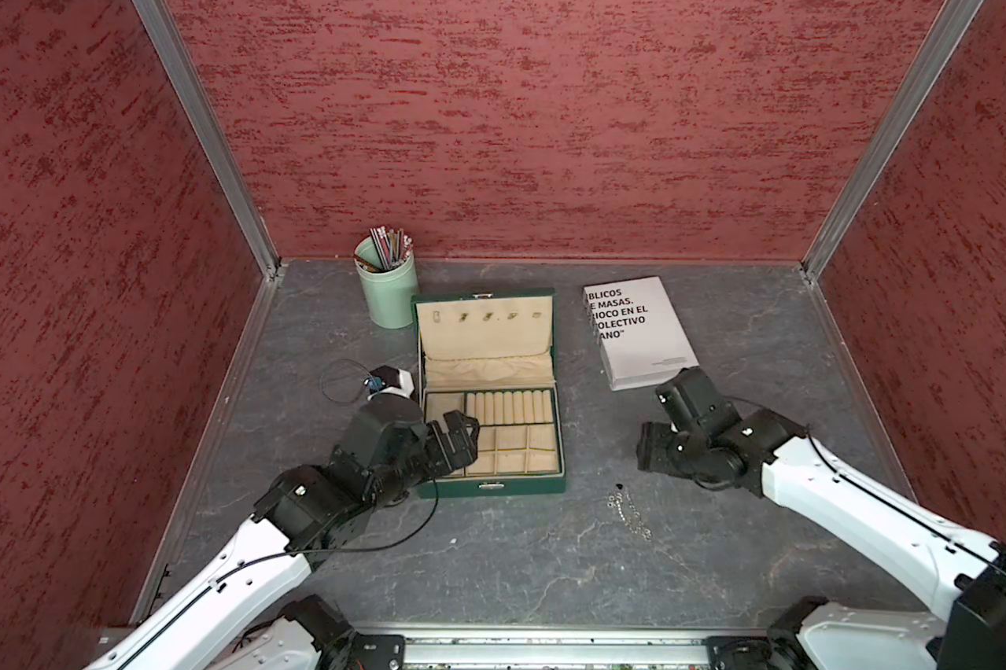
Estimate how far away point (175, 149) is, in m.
0.942
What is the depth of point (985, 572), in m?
0.429
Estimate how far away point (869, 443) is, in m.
0.980
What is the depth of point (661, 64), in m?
0.924
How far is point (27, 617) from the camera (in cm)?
65.6
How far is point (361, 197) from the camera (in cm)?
114.0
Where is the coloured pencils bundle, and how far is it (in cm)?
(392, 247), 106.1 cm
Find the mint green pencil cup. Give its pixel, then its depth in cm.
(391, 294), 103.5 cm
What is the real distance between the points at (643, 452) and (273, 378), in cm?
68.2
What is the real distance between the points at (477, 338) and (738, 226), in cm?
63.7
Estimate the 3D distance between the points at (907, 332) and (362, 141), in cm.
101.6
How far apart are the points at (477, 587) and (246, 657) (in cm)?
32.9
